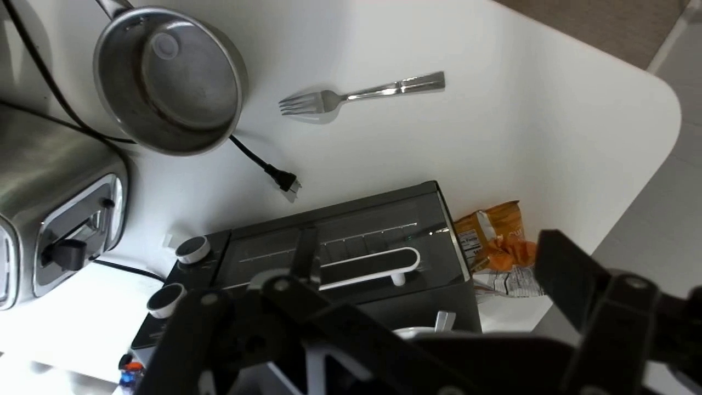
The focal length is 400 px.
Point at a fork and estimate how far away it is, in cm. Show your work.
Location: (362, 97)
Edges: (280, 108), (444, 82)
Size in the image = sqrt((444 - 280)^2 + (108 - 82)^2) = 166 px
Physical size: about 20.7 cm
Distance from the camera = focal length * physical size / size in the image = 400 * 20.7 / 166 = 49.9 cm
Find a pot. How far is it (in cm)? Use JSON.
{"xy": [118, 99], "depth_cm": 44.6}
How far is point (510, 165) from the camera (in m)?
0.533
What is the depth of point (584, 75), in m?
0.481
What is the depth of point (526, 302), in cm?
63.2
